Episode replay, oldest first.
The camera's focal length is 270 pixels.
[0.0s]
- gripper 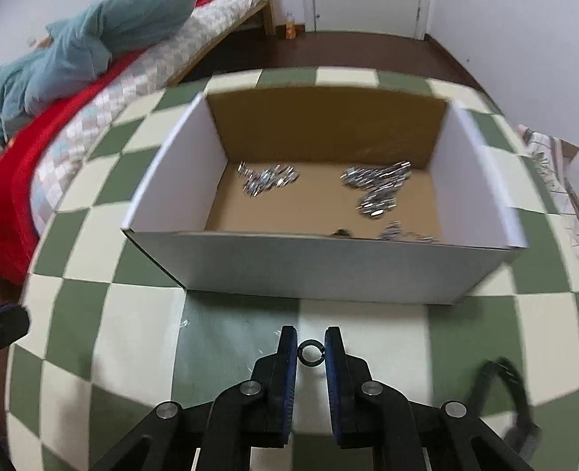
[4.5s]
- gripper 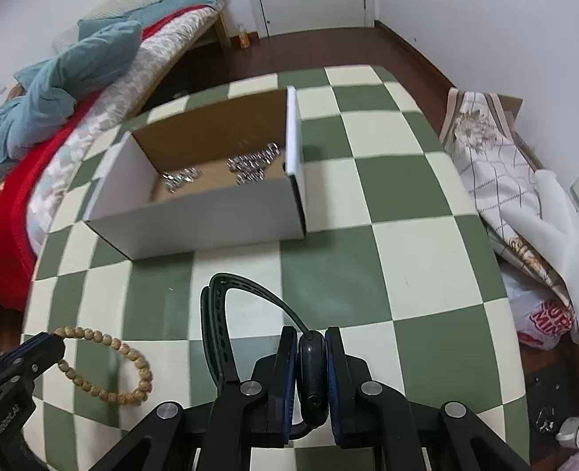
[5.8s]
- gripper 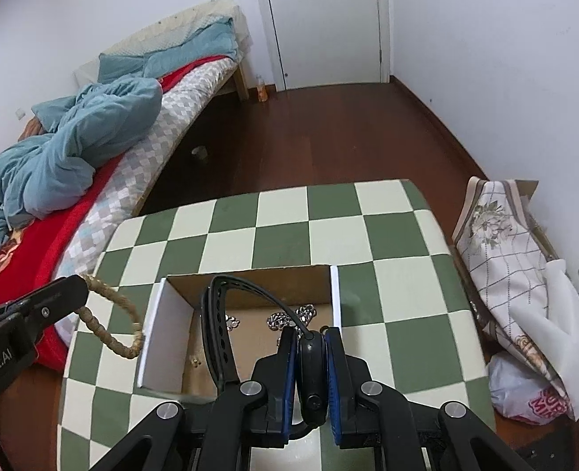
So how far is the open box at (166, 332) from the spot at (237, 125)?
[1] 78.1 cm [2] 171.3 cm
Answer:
2
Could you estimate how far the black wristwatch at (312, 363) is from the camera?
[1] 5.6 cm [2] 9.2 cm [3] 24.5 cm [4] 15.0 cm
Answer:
2
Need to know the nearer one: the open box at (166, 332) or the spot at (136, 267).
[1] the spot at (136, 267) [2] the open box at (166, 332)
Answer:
2
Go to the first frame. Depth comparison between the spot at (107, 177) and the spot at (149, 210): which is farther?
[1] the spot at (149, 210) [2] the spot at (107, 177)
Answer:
2
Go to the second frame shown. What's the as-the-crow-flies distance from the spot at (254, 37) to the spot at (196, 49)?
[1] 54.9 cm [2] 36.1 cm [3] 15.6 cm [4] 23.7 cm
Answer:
1
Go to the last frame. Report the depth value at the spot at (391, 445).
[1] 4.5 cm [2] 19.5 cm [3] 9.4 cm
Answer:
1
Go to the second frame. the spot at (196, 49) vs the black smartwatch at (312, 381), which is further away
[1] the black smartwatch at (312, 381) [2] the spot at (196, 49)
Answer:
2
